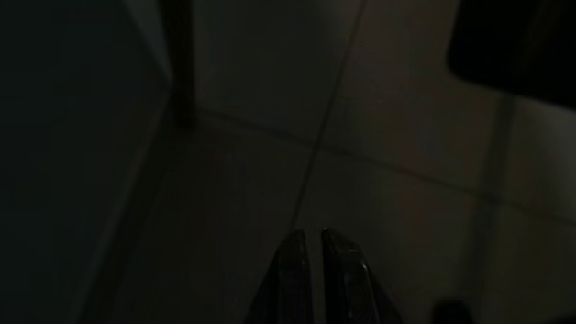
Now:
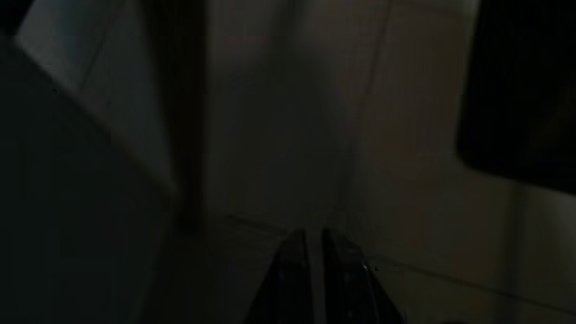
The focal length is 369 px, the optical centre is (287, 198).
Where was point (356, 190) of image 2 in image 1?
[345, 95]
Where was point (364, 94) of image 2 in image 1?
[357, 10]
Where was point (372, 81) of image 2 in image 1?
out of view
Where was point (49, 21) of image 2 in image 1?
out of view
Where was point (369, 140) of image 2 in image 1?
[359, 51]
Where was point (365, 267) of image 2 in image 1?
on the gripper
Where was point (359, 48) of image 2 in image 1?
out of view
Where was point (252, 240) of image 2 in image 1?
[245, 136]
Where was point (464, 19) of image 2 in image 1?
out of view
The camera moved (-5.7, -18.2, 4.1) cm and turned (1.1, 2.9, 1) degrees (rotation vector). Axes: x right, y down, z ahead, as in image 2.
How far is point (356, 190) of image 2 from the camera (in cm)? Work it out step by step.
Same point in image 1: (345, 95)
Lens distortion: small
Without the rotation = (345, 95) rotated by (-1.1, -2.9, -1) degrees = (324, 102)
Shift in y = 102 − 190 = -88 px
Pixels from centre = 102 − 198 = -96 px
Depth = (focal length × move down − pixels from centre × move ahead) ÷ shift = (369 × (-18.2) − (-96) × 4.1) ÷ (-88) = (-6715.8 − (-393.6)) ÷ (-88) = -6322.2 ÷ (-88) = 71.8 cm
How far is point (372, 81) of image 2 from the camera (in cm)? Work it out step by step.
Same point in image 1: out of view, so can't triangulate
Depth ≈ 78.3 cm
